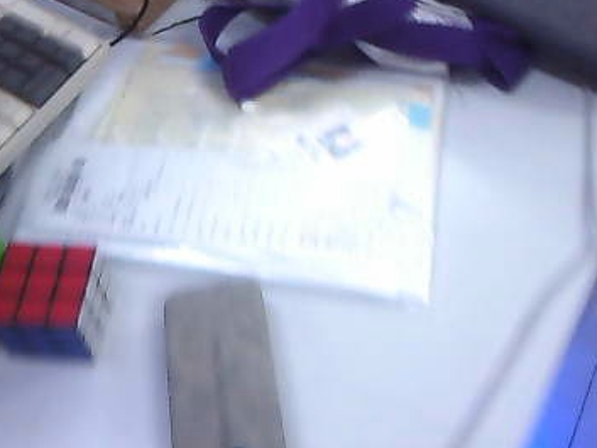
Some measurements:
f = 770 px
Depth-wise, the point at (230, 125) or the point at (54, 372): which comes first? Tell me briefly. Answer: Closer: the point at (54, 372)
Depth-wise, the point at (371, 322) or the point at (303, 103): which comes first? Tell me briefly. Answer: Closer: the point at (371, 322)
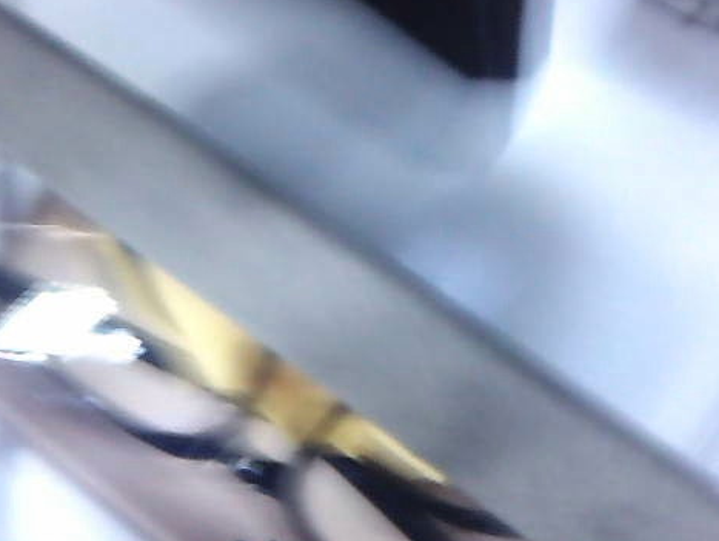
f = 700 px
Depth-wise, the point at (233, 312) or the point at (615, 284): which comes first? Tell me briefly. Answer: Closer: the point at (233, 312)
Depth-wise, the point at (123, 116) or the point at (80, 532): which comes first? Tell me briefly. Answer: Closer: the point at (123, 116)
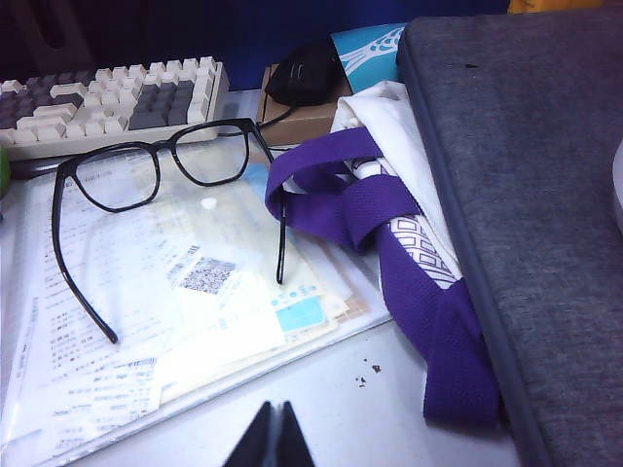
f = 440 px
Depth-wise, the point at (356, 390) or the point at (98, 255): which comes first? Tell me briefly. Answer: Closer: the point at (356, 390)
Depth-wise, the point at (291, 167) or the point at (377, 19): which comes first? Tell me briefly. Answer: Closer: the point at (291, 167)
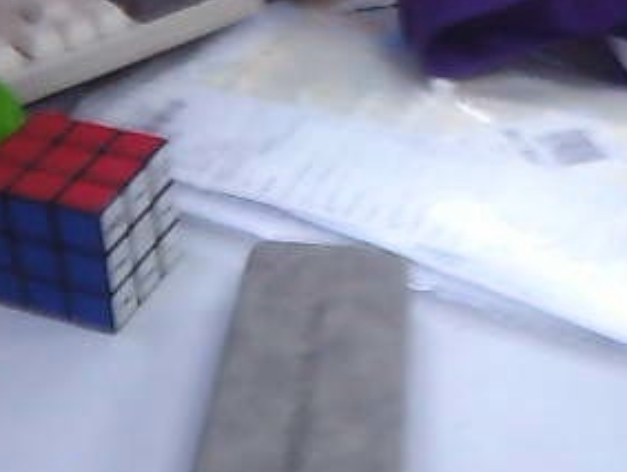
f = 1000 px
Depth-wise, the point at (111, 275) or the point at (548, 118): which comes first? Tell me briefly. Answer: Closer: the point at (111, 275)
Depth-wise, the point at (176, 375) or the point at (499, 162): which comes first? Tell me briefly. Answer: Closer: the point at (176, 375)
